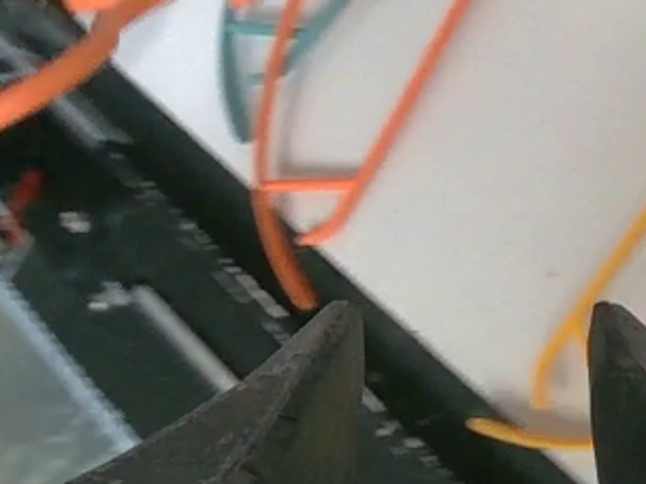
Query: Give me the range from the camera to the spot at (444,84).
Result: around 49 cm
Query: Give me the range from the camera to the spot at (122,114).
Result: around 61 cm
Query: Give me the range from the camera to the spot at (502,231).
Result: around 46 cm
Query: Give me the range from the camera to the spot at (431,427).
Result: around 47 cm
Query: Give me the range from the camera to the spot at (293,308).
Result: around 52 cm
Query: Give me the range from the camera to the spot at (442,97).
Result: around 49 cm
